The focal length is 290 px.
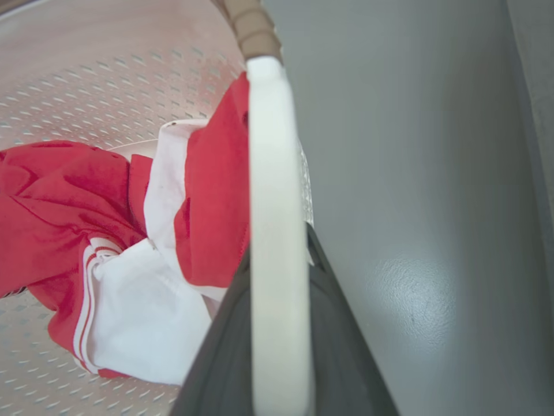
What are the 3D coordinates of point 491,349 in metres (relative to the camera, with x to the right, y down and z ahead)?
(0.196, 0.129, 0.253)

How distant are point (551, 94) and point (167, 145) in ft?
0.818

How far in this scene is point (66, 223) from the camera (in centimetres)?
17.2

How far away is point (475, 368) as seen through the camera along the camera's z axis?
25.4cm

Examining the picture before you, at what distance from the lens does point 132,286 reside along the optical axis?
16.7cm

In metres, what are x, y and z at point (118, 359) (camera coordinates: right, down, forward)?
(-0.098, 0.094, 0.171)

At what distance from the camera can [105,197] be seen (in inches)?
7.53

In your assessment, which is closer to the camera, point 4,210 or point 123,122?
point 4,210

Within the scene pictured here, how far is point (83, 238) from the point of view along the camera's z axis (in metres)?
0.176

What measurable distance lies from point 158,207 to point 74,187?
62 mm

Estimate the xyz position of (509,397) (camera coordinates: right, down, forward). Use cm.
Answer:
(20.8, 16.9, 24.4)

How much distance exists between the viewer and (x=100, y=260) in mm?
169

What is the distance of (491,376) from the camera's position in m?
0.250

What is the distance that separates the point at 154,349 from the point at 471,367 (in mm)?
273

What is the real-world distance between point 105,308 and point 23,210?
0.081 m

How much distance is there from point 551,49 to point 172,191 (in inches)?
10.08

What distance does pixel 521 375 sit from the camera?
0.792 feet

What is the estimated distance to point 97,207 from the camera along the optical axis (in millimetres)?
186

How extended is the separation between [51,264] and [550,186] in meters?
0.326
